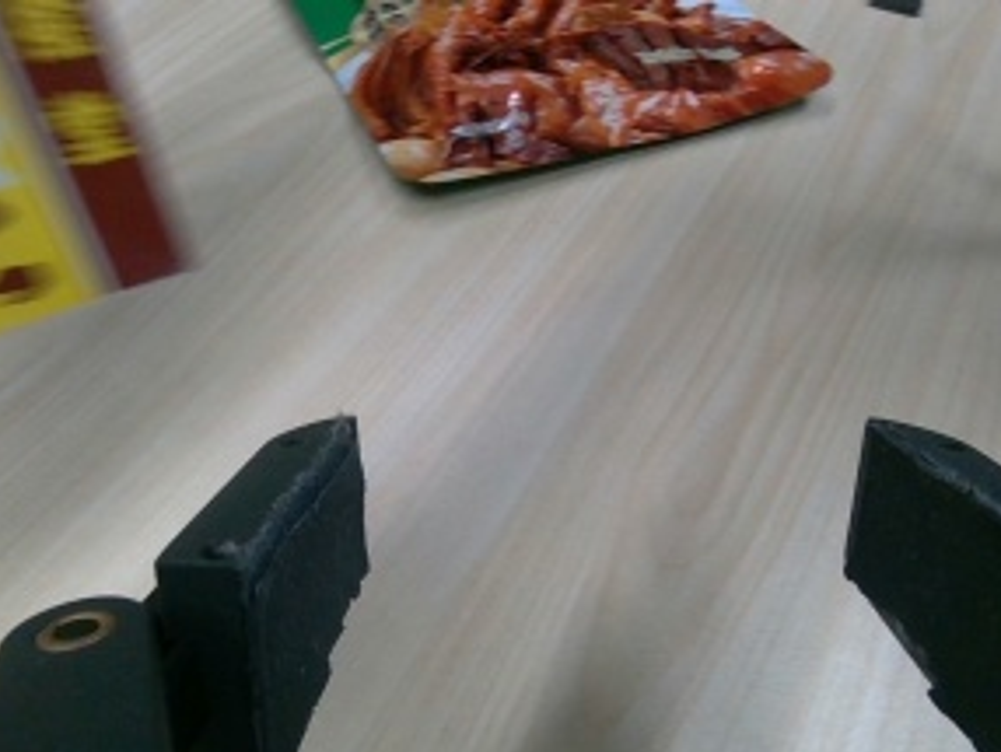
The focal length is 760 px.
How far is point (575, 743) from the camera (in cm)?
14.3
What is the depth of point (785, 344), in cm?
20.3
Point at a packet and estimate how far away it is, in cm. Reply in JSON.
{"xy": [495, 85], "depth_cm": 24.4}
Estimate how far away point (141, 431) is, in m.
0.177
